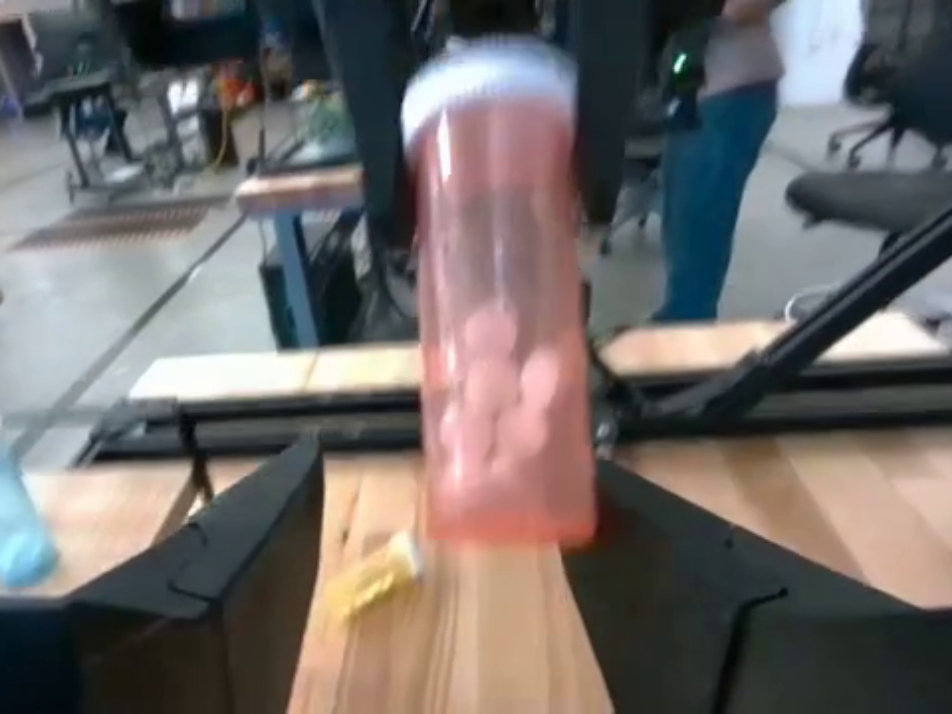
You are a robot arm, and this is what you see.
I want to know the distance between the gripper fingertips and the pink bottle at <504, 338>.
3 cm, roughly.

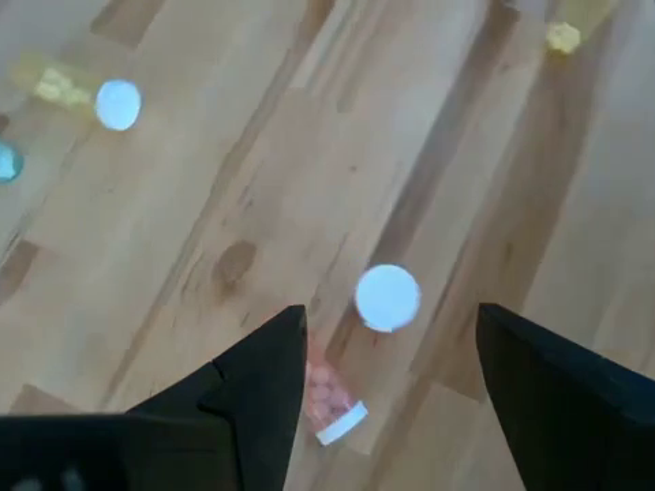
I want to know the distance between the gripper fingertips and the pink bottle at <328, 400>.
14 cm, roughly.

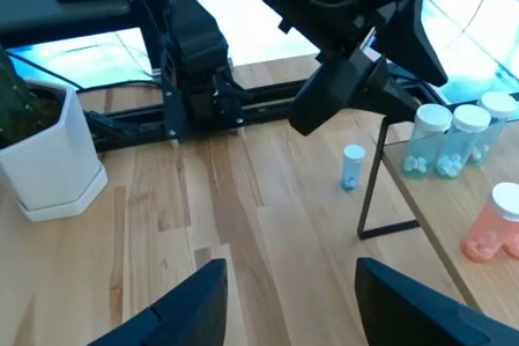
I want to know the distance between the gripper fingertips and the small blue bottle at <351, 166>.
40 cm, roughly.

